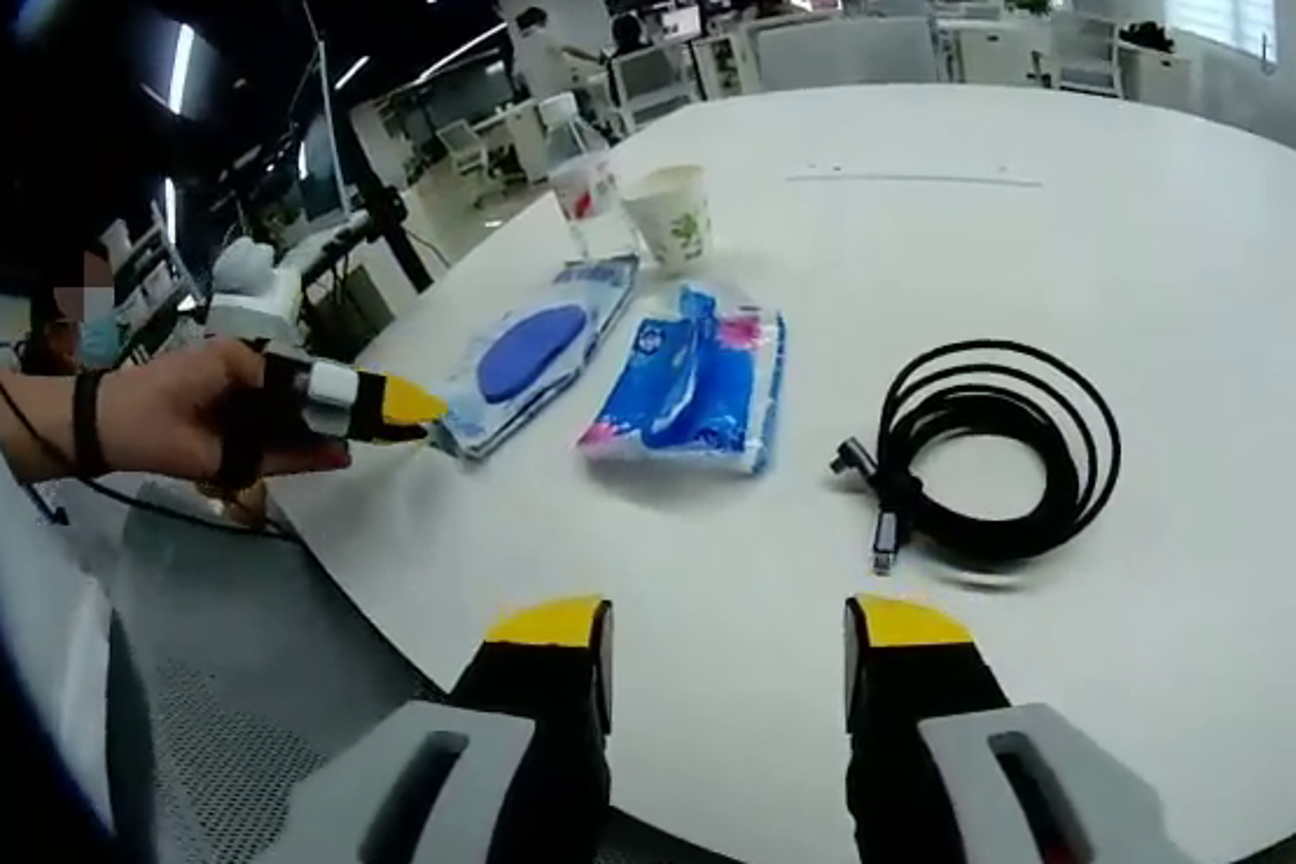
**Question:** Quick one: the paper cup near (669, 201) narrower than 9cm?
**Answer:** Yes

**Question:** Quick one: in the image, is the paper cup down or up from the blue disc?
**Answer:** Up

